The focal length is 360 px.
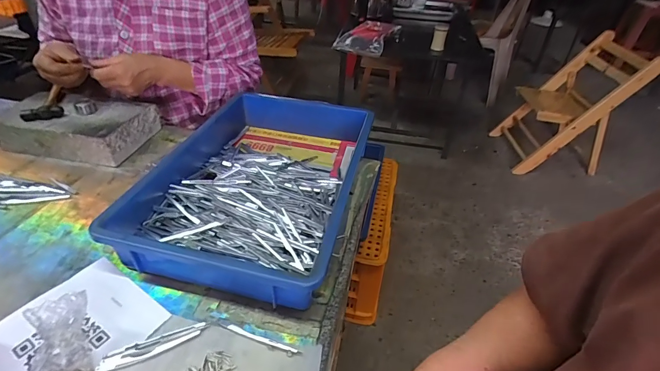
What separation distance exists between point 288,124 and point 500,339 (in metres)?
0.594

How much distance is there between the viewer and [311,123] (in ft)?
2.521

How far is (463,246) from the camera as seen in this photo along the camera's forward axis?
1.217 meters

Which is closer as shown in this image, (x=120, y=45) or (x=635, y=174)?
(x=120, y=45)

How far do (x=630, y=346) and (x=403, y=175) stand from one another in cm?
127.8

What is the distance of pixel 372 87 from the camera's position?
2.099m

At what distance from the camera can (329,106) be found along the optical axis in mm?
696

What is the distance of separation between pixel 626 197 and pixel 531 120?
1.507 feet

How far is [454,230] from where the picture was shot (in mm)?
1278

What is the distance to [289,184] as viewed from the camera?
0.585 m

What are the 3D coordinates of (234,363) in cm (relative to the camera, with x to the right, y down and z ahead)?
(-10.3, 19.0, 38.8)

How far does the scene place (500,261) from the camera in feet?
3.774

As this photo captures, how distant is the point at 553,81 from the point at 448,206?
651mm

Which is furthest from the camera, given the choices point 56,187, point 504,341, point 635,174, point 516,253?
point 635,174

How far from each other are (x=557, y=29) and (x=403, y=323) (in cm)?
207.8

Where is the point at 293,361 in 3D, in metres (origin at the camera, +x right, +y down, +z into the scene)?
(-0.040, 0.189, 0.389)

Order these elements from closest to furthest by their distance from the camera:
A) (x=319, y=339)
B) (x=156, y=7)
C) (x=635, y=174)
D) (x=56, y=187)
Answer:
(x=319, y=339) < (x=56, y=187) < (x=156, y=7) < (x=635, y=174)

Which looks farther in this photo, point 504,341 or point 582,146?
point 582,146

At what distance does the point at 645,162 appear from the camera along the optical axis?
1.469 meters

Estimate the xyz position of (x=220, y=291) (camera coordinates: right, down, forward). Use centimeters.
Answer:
(-13.7, 13.3, 45.4)

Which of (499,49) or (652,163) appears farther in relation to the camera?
(499,49)

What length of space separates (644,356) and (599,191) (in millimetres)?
1509

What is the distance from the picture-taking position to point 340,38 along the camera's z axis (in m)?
1.285
